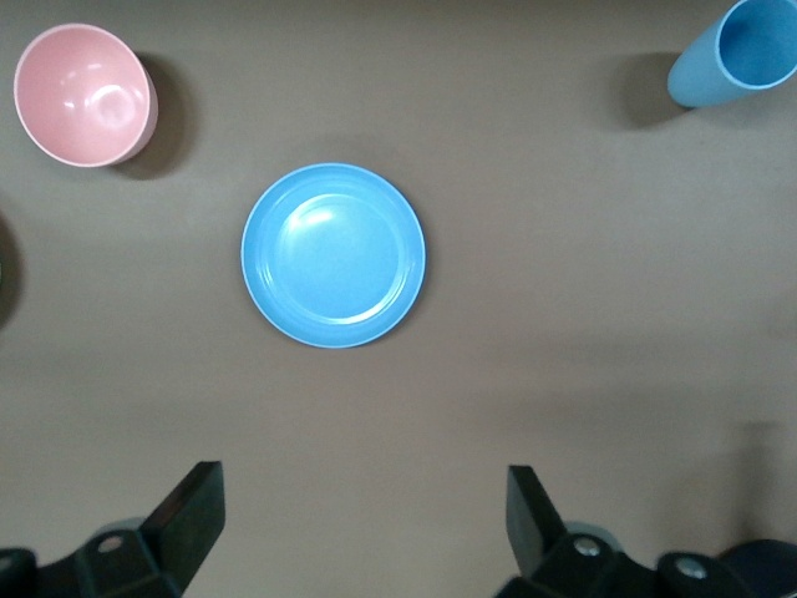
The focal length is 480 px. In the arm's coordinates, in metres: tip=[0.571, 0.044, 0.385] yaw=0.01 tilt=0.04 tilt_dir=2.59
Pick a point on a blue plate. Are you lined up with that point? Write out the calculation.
Blue plate: pixel (333, 254)
Spot straight below the gripper: (399, 321)
Gap right in the image ~ -0.072 m
Gap up in the image ~ 0.076 m
Image right, in the arm's axes = (cos(yaw), sin(yaw)) = (cos(0.01), sin(0.01)) = (1.000, 0.010)
Image up, in the arm's axes = (-sin(yaw), cos(yaw)) = (-0.010, 1.000)
Move = gap right * image right + gap up * image up = -0.072 * (1.000, 0.010) + 0.076 * (-0.010, 1.000) = (-0.073, 0.075) m
Target = tip + move = (0.571, 0.044) + (-0.073, 0.075) = (0.498, 0.119) m
Length of the move = sqrt((-0.073)**2 + 0.075**2) = 0.105 m
Lined up (within 0.02 m)? 0.105 >= 0.02, so no
